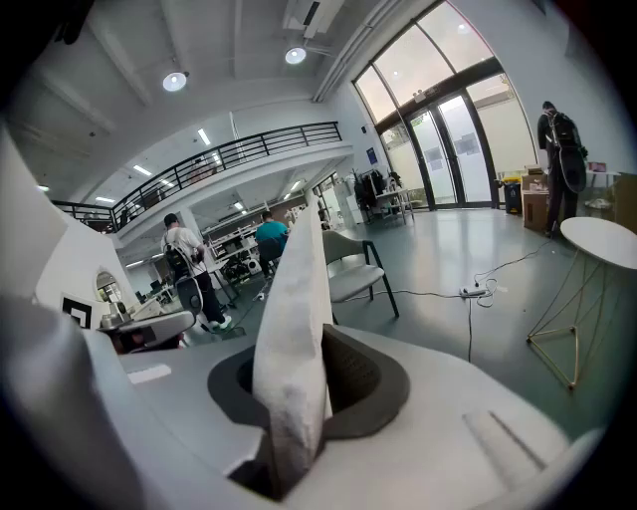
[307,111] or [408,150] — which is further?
[307,111]

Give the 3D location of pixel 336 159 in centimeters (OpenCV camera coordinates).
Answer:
(78.2, -340.8, 506.8)

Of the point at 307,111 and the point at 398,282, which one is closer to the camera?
the point at 398,282

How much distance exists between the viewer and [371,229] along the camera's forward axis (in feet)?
12.024

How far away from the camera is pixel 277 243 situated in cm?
266.0

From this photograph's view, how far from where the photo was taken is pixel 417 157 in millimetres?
2898

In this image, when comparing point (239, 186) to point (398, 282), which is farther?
point (239, 186)

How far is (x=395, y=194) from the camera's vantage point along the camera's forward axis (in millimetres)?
3054

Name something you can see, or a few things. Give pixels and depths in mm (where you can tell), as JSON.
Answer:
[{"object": "chair", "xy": [353, 269], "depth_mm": 1164}, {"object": "cushion", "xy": [295, 329]}]

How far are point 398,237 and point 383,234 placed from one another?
1.611 ft

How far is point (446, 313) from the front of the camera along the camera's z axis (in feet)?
2.791

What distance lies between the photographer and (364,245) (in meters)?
1.112

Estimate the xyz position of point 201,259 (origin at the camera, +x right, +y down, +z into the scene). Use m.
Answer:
(-1.406, 0.097, 1.597)

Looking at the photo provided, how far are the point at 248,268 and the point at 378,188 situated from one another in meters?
4.137

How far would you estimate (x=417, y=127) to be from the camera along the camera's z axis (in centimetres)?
251.9

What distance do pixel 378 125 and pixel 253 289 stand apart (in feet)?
17.006

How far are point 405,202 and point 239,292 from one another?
4208mm

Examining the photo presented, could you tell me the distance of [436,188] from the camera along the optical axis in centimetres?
291.8
